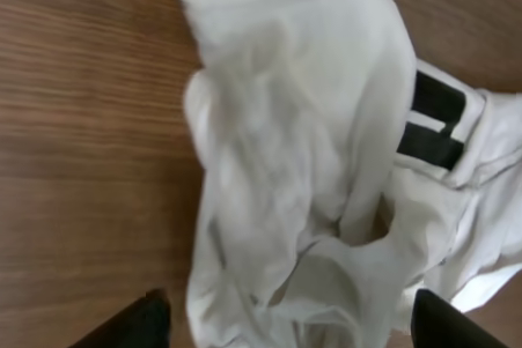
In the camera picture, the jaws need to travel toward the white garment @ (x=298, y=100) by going up.
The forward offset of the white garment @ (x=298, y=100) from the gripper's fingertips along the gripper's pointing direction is 106 millimeters.
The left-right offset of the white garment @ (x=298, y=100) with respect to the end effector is 2 millimeters right.
